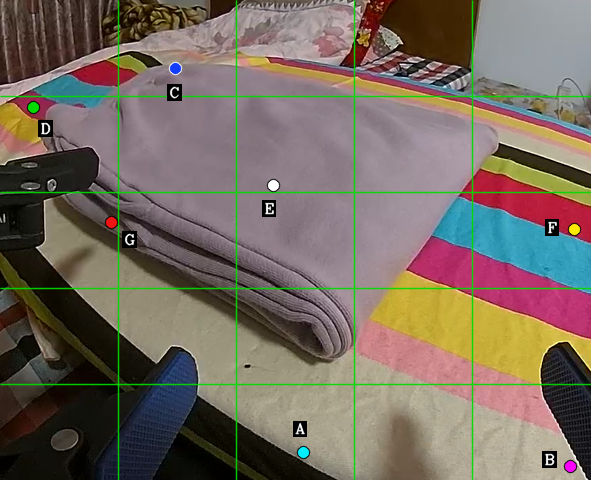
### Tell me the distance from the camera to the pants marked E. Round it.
23 cm

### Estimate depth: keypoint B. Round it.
13 cm

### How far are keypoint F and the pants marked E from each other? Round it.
23 cm

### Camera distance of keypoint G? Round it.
24 cm

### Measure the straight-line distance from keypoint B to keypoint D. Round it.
70 cm

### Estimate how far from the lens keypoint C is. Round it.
39 cm

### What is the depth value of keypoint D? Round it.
52 cm

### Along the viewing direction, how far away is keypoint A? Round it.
15 cm

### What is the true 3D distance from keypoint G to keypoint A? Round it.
17 cm

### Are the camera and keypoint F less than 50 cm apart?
yes

